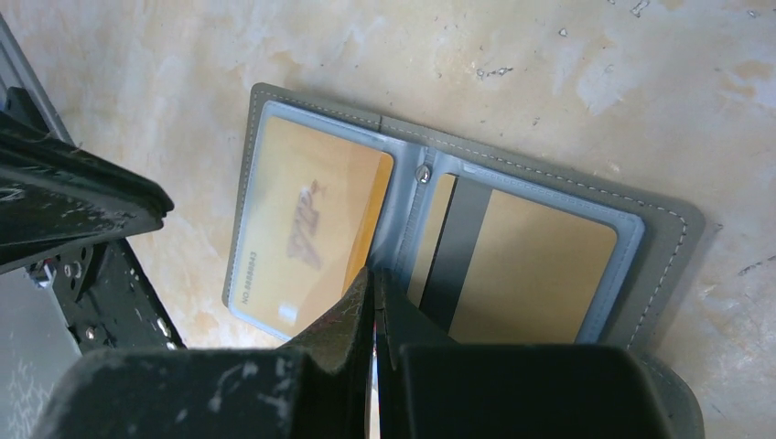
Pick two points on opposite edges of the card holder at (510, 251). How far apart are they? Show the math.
Physical size ≈ 15.7 cm
Opposite edges: (237, 205), (649, 265)
Apparent size = √((649 − 237)² + (265 − 205)²) = 416 px
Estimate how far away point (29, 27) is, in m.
0.338
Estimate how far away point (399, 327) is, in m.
0.089
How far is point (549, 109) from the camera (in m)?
0.118
